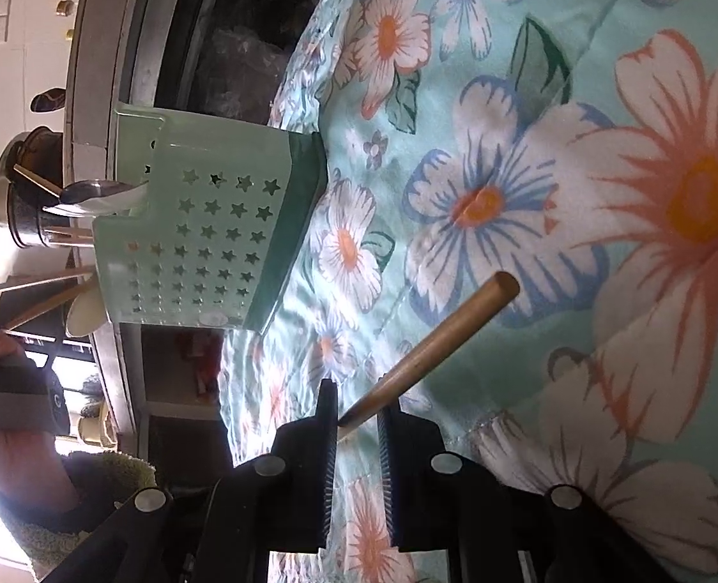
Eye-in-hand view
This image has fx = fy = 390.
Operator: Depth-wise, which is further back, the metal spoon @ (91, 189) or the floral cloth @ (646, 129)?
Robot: It's the metal spoon.
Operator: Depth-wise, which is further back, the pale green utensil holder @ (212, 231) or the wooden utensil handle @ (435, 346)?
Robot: It's the pale green utensil holder.
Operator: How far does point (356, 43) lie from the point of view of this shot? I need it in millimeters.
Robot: It's roughly 173 millimeters from the lens.
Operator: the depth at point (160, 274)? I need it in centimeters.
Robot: Point (160, 274) sits about 24.7 centimeters away.
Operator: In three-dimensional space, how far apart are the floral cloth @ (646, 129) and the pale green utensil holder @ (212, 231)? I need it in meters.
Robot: 0.232 meters or so.
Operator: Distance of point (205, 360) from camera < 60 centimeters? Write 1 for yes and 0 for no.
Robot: 0
